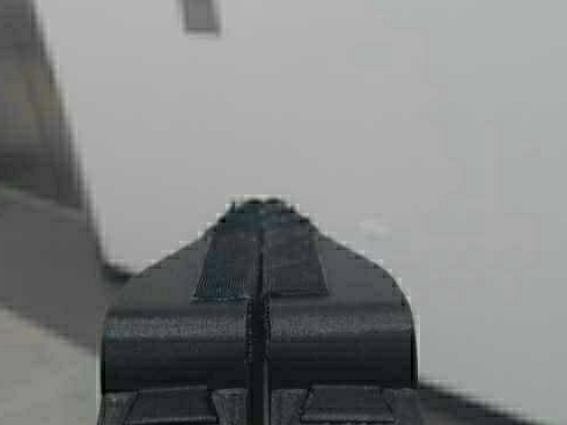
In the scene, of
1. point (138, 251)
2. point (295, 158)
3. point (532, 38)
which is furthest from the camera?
point (138, 251)

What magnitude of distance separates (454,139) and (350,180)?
0.250 m

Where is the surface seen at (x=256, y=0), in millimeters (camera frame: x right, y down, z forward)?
(-50, -386, 1337)

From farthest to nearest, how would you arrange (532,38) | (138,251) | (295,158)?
1. (138,251)
2. (295,158)
3. (532,38)

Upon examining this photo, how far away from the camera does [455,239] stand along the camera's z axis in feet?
4.213

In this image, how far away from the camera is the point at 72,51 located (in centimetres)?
182.0

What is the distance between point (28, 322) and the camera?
2.012 metres

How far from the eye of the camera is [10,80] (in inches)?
100.93

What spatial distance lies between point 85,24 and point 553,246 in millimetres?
1166

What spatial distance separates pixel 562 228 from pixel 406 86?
1.091 ft

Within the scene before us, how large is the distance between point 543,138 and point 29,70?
1.863 metres

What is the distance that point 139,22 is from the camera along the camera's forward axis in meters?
1.595

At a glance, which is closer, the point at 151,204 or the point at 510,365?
the point at 510,365

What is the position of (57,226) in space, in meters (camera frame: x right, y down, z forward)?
(-0.760, 0.047, 2.514)

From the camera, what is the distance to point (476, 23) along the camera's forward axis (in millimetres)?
1078

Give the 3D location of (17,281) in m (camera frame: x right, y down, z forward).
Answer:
(-0.783, 0.205, 2.211)

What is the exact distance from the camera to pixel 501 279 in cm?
126.0

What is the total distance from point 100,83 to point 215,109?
40.8cm

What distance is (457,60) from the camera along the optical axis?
1.125 meters

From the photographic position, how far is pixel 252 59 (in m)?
1.414

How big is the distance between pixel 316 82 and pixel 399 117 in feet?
0.585

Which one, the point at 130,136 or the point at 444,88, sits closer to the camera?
the point at 444,88

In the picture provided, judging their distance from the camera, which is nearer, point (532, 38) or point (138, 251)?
point (532, 38)
